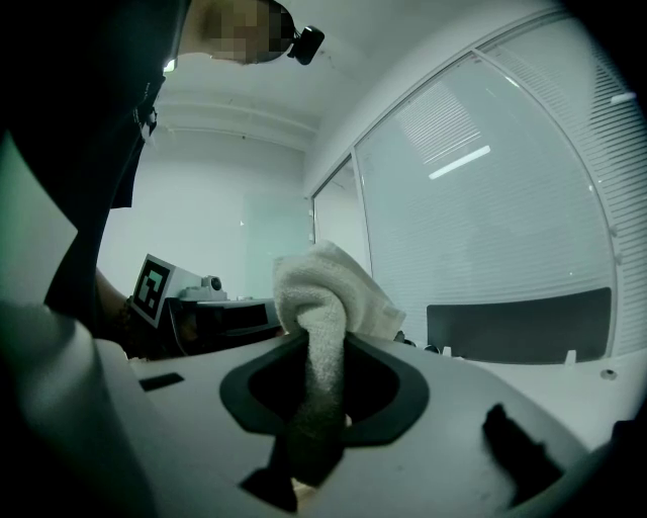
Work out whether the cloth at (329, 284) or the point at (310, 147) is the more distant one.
The more distant is the point at (310, 147).
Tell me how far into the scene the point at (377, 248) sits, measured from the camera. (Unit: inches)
39.5 inches or so.
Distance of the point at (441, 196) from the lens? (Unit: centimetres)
About 63.1 centimetres from the camera.
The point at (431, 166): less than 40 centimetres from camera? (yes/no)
no
